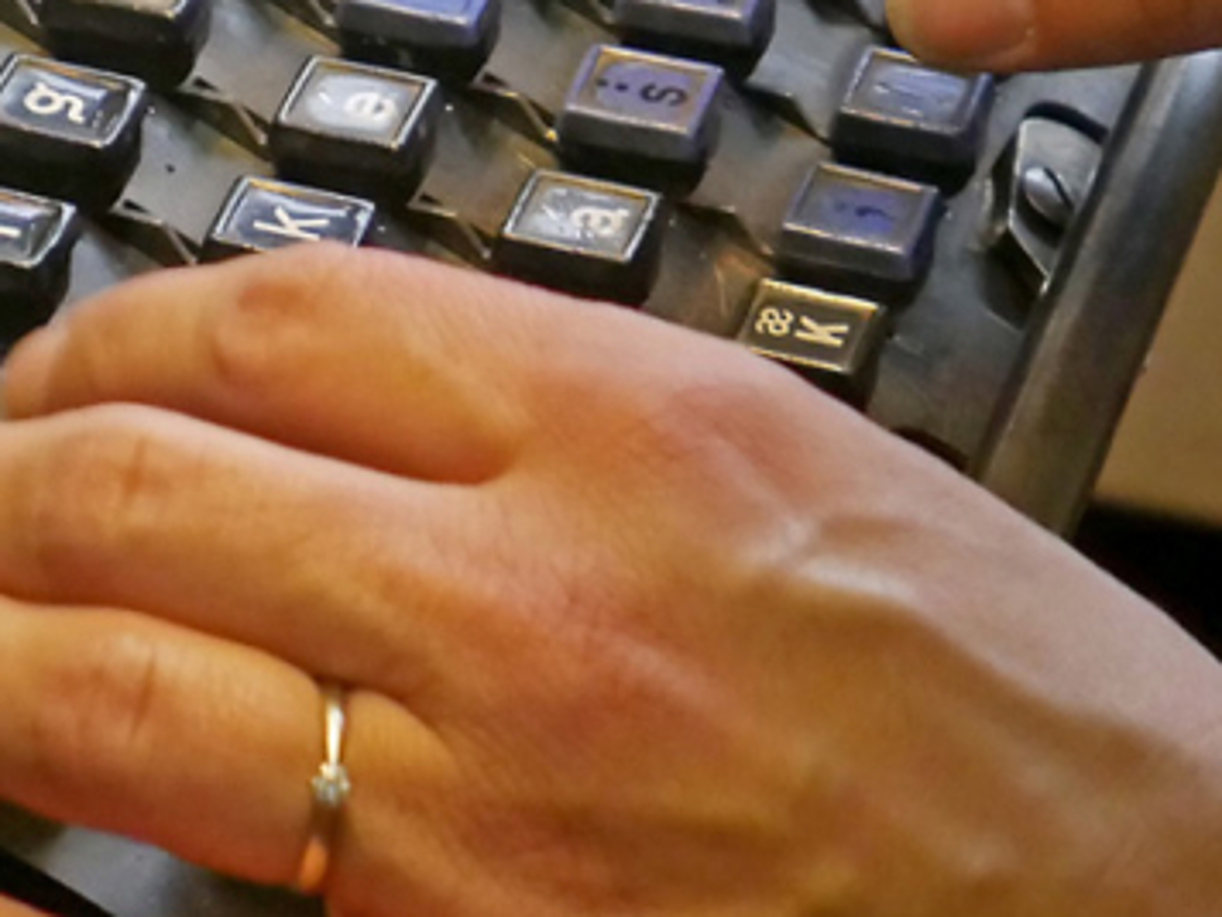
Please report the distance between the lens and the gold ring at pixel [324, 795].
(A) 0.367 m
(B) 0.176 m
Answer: A
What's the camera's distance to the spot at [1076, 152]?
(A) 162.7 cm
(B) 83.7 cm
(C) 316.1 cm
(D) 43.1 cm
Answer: D
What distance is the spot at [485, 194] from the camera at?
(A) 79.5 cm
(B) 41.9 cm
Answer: B
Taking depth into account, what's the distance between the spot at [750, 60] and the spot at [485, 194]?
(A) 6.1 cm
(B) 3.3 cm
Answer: B
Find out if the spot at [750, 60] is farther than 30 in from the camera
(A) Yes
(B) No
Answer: B
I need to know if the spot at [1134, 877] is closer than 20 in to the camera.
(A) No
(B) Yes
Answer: B
